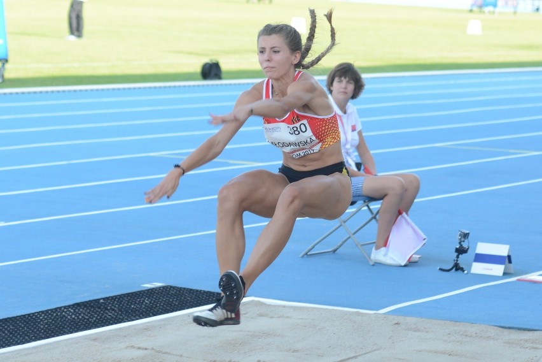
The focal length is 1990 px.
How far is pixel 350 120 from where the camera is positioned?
1534 cm

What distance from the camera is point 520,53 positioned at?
6456 centimetres

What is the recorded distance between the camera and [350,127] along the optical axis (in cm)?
1528

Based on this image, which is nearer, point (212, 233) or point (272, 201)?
point (272, 201)

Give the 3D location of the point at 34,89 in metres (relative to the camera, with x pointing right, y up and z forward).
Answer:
(-4.41, 1.70, 37.00)

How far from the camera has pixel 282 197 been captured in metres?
9.95

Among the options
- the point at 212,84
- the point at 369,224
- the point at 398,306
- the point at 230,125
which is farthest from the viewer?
the point at 212,84

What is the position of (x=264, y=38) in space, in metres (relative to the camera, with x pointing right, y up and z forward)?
(-0.03, 0.74, 10.28)

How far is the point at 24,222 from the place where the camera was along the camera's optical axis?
1684 centimetres

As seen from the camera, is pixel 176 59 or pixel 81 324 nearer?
pixel 81 324

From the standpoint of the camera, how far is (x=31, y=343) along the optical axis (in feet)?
34.1

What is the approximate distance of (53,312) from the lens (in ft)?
38.0

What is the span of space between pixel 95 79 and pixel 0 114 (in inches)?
428

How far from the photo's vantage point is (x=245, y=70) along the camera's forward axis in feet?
157

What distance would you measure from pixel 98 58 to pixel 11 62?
3725 mm

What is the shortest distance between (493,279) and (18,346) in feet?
14.0

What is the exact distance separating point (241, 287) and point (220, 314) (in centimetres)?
21

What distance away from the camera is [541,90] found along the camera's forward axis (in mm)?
43625

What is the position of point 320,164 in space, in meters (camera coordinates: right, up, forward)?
(0.27, 0.09, 10.84)

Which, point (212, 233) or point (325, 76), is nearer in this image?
point (212, 233)

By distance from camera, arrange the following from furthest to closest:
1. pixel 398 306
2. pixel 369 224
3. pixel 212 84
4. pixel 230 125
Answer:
1. pixel 212 84
2. pixel 369 224
3. pixel 398 306
4. pixel 230 125

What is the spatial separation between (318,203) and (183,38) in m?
53.4

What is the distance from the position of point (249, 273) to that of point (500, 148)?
1752cm
